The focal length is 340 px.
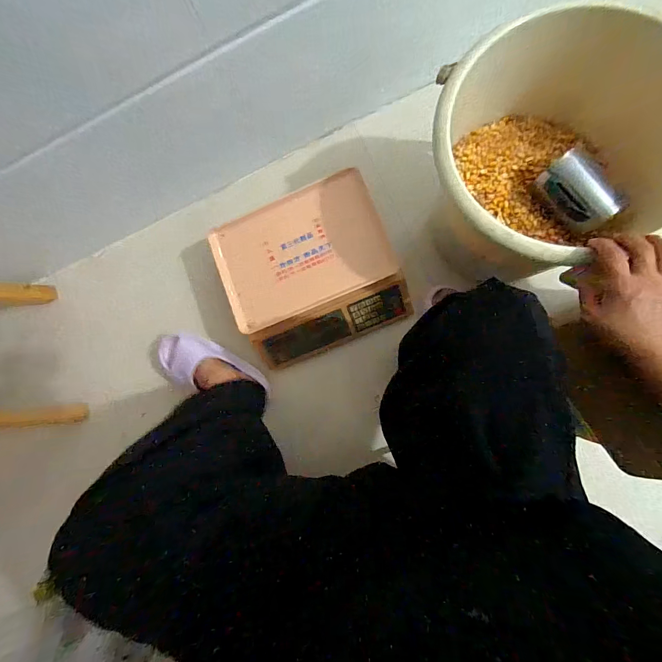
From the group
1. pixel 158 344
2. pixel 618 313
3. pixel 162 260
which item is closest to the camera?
pixel 618 313

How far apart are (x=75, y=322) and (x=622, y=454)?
1.13 meters

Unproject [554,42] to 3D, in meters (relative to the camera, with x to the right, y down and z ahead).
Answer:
(0.356, -0.459, 0.545)

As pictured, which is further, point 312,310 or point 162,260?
point 162,260

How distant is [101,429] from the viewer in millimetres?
849

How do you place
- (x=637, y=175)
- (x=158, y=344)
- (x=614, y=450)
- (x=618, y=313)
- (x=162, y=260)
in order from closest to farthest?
(x=618, y=313)
(x=614, y=450)
(x=637, y=175)
(x=158, y=344)
(x=162, y=260)

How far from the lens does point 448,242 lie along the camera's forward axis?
2.351ft

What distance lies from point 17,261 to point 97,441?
0.47m

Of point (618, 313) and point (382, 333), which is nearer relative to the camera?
point (618, 313)

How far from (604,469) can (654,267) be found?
0.836 ft

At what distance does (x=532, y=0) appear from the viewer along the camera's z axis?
2.302ft

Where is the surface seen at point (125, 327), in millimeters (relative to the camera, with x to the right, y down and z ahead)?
(-539, -10, 898)

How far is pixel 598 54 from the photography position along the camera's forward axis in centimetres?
51.0

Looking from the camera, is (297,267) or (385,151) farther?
(385,151)

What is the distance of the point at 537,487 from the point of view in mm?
375

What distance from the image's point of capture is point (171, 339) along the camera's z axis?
2.387 feet

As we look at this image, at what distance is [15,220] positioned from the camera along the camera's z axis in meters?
0.78

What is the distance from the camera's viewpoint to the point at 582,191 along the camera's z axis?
48.5cm

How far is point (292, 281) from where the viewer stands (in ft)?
2.19

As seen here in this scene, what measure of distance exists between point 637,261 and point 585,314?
72mm

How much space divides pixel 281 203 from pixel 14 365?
776 millimetres

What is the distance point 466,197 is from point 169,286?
0.77 meters

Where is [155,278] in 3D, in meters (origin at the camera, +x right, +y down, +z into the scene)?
(-0.462, -0.138, 0.902)
